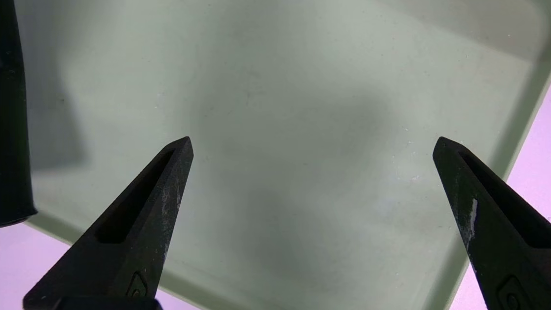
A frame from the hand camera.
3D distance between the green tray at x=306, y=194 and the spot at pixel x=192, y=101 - 0.100 metres
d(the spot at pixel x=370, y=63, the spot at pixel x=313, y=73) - 0.038 metres
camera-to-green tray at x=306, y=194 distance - 0.207 metres
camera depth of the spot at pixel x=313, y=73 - 0.208 metres
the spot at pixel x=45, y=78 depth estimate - 0.231 metres
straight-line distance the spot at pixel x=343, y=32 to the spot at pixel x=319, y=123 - 0.061 metres
